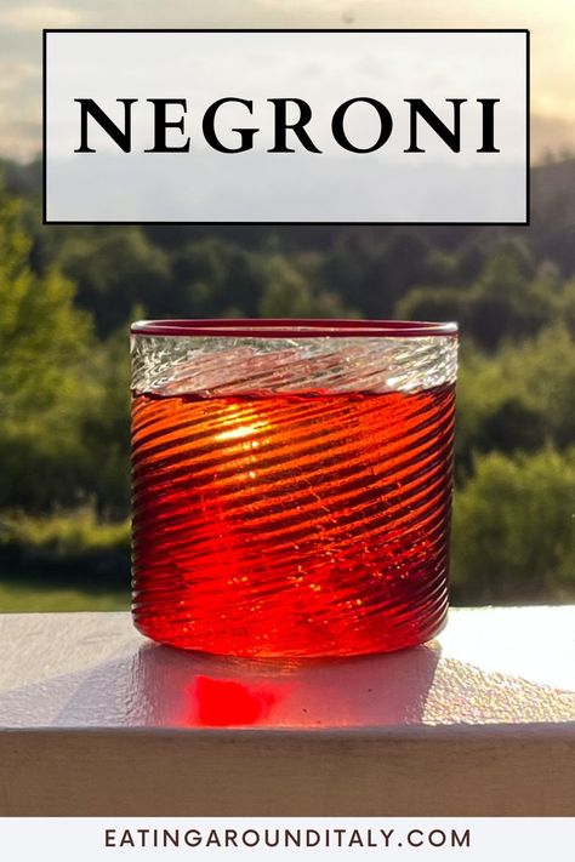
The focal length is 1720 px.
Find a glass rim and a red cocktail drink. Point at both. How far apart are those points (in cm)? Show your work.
Glass rim: pixel (292, 327), depth: about 45.0 cm
Red cocktail drink: pixel (290, 491), depth: about 43.7 cm
Offset in the image plane: about 4.2 cm
Depth offset = 45.0 - 43.7 = 1.3 cm
Straight-line distance = sqrt(offset in the image plane^2 + depth offset^2) = sqrt(4.2^2 + 1.3^2) = 4.4 cm
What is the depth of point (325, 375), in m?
0.439
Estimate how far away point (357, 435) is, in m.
0.439
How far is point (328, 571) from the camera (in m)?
0.439
